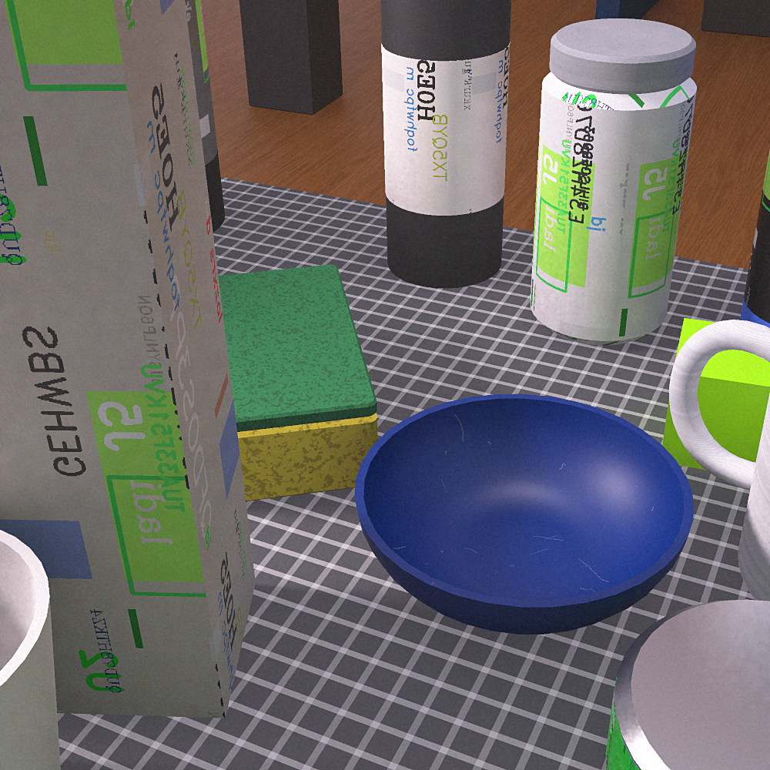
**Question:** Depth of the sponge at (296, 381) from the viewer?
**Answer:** 414 mm

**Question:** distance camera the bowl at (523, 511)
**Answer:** 402 mm

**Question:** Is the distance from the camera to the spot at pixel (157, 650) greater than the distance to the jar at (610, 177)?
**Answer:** No

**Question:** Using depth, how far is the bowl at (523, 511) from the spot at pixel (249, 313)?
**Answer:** 143 mm

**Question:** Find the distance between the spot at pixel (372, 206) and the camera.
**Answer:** 639 mm

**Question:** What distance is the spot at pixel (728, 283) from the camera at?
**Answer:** 551 mm

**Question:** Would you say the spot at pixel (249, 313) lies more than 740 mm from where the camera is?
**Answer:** No

